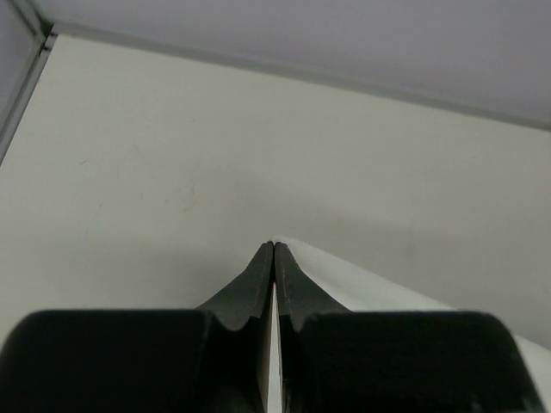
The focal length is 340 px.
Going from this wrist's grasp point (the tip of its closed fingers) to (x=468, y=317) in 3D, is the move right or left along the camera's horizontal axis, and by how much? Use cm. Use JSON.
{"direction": "right", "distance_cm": 2.1}

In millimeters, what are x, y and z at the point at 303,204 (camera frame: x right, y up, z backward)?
(37, 11, -481)

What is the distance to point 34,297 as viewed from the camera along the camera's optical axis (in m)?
0.409

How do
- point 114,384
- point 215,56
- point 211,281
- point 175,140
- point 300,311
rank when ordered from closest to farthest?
point 114,384 → point 300,311 → point 211,281 → point 175,140 → point 215,56

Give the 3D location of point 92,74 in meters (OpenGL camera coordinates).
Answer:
(-0.281, 0.209, -0.507)

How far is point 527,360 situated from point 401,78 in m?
0.464

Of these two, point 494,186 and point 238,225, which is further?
point 494,186

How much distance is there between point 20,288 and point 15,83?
31.1 centimetres

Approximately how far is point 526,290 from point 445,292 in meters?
0.127

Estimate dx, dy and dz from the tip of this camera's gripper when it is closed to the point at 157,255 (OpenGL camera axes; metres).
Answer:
(-0.154, -0.039, -0.289)

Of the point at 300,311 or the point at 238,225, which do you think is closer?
the point at 300,311

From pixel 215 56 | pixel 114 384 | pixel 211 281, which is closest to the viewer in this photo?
pixel 114 384

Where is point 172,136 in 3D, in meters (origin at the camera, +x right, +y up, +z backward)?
(-0.152, 0.110, -0.490)

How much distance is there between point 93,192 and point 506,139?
2.124 ft

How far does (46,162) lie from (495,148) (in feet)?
2.243

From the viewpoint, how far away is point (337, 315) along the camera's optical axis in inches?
1.29

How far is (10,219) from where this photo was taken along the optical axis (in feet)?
1.423

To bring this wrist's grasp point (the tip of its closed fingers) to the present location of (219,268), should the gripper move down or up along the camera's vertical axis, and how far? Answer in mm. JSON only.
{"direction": "down", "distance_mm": 57}

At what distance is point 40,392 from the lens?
0.028 meters

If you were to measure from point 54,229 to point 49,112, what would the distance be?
0.177m

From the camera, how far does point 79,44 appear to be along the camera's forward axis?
522 mm

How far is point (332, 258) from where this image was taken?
0.464 m

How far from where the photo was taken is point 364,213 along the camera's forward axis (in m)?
0.489

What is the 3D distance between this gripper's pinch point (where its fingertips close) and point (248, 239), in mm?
311

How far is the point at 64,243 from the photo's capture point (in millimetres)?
431

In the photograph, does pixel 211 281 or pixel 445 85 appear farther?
pixel 445 85

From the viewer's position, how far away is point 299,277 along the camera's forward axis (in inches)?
3.99
